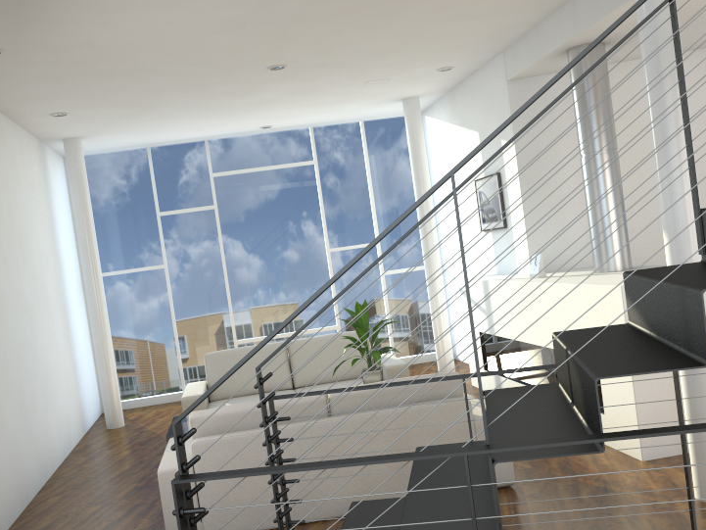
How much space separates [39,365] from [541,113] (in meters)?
4.12

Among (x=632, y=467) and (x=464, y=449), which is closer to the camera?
(x=464, y=449)

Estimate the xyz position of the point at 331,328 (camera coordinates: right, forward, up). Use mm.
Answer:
(-210, 8381, -617)

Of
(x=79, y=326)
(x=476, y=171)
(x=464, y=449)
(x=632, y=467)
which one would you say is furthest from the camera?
(x=79, y=326)

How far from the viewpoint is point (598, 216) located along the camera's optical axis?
5.26 m

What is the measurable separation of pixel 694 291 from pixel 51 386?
499 centimetres

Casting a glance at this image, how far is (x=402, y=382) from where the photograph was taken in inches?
118

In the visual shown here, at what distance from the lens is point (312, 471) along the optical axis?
152 inches

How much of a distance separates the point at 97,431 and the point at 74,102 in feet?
9.15

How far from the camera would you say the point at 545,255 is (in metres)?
6.13

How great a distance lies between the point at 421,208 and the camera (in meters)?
7.48

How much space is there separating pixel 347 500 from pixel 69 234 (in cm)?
472

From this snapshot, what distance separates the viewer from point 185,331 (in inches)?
322

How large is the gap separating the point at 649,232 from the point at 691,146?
11.3ft

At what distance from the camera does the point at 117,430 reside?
695 cm

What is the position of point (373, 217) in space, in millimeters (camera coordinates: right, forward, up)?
(197, 8463, 454)

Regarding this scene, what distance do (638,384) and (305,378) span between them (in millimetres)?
2907

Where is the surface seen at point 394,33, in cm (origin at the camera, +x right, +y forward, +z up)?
(24, 514, 135)

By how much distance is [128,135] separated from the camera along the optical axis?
24.0 feet

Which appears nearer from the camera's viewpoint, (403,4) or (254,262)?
(403,4)

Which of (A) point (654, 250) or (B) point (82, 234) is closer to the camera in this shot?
(A) point (654, 250)

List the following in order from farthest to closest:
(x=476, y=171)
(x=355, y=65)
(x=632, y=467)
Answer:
1. (x=355, y=65)
2. (x=632, y=467)
3. (x=476, y=171)

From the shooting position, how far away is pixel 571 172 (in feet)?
20.0
